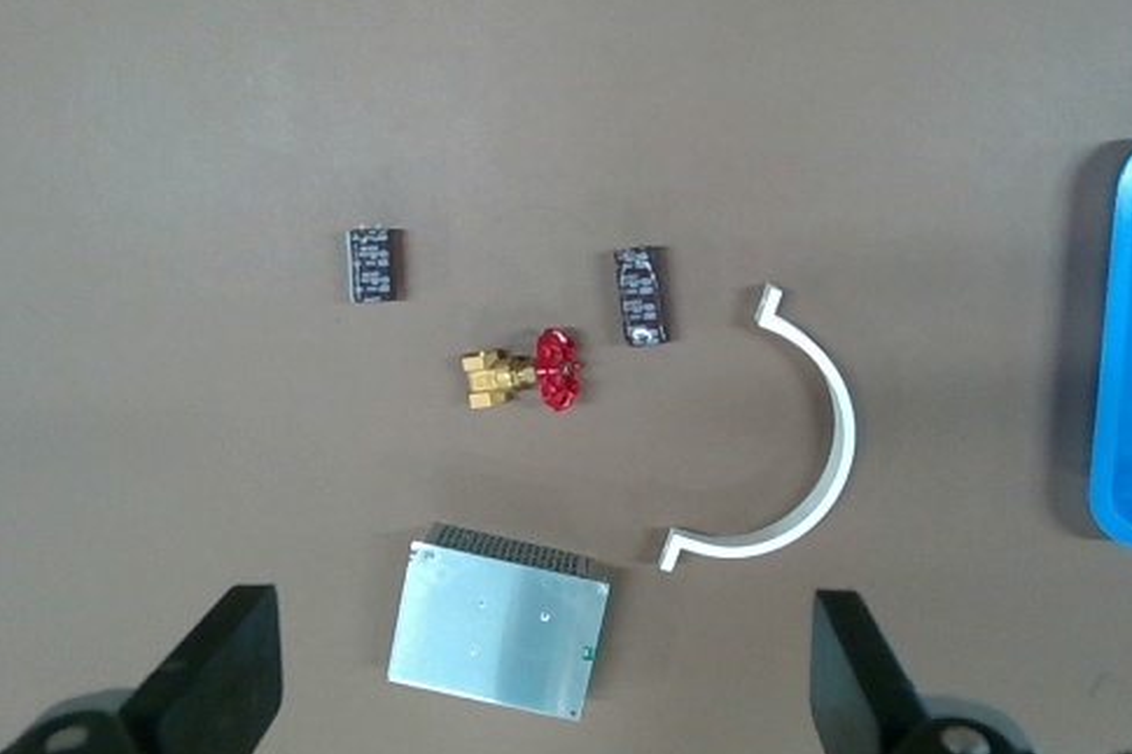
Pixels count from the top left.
Prompt: With x increasing toward the image's left edge, which of the white curved clamp or the red-handled brass valve has the smaller x?
Response: The white curved clamp

Prompt: If x increases rightward in the image, is the image x of the white curved clamp minus the image x of the red-handled brass valve positive or negative?
Response: Positive

Prompt: A curtain is raised over the photo from its bottom edge. Which of the red-handled brass valve or the white curved clamp gets covered first?
Response: The white curved clamp

Prompt: A scan reads the image's pixels row by row starting from the bottom. Which does it reach first, the red-handled brass valve or the white curved clamp?
Response: The white curved clamp

